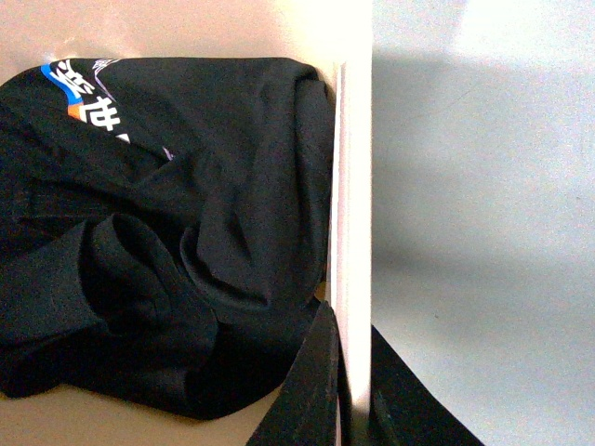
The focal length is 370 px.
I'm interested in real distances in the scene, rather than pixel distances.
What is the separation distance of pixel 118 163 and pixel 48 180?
6.5 centimetres

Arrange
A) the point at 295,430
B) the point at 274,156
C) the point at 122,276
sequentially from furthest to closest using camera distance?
the point at 122,276
the point at 274,156
the point at 295,430

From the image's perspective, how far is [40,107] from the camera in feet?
0.884

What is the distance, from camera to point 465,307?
300 mm

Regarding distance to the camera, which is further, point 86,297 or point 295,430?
point 86,297

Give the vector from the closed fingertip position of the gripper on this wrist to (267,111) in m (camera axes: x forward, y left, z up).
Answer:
(0.098, 0.024, 0.085)

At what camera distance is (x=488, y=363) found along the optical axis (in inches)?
11.57

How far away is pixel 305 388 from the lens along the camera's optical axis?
6.7cm

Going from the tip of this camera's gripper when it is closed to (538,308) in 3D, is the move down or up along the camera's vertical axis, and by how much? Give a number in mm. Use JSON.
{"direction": "down", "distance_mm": 42}

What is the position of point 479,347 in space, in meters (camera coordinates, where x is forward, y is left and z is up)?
(0.296, -0.146, -0.097)

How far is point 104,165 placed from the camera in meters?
0.264

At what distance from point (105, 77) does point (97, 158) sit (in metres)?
0.056

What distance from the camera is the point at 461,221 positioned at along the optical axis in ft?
0.993

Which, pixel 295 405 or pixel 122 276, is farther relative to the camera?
pixel 122 276

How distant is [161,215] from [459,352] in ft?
0.841

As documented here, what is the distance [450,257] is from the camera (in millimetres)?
303

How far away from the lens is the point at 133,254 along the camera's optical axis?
0.824 ft

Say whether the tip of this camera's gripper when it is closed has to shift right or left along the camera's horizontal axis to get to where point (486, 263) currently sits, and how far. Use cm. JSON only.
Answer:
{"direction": "right", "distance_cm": 14.6}

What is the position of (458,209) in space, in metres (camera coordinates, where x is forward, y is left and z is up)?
(0.303, -0.132, 0.015)

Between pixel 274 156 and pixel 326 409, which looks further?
pixel 274 156

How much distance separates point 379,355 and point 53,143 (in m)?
0.297

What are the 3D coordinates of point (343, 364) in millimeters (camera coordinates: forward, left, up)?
(81, -10, -30)

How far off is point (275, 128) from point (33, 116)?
20.3 centimetres

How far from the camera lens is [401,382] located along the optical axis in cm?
6.8

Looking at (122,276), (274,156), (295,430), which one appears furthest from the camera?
(122,276)

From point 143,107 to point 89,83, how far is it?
0.152ft

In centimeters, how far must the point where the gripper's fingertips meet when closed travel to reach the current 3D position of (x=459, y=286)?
23.8
